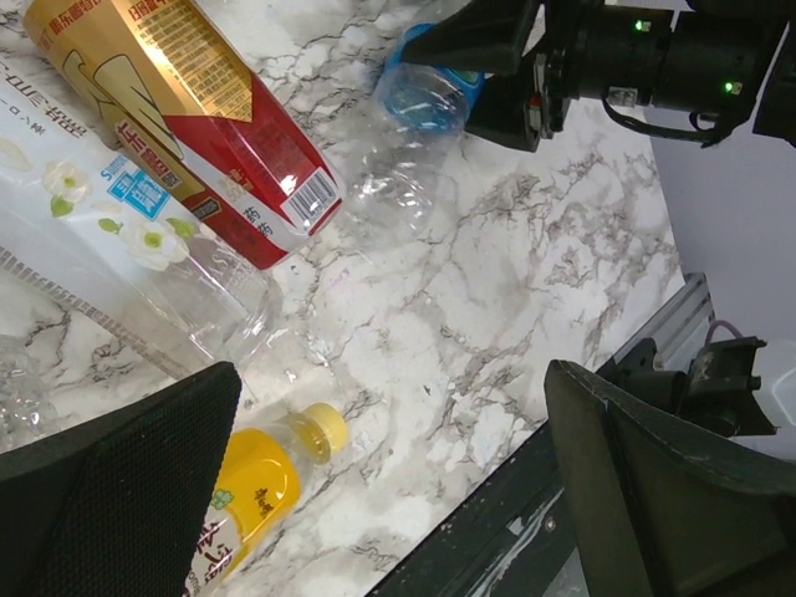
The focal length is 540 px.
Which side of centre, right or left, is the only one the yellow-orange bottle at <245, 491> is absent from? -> right
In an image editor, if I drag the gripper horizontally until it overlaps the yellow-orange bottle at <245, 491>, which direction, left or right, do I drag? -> left
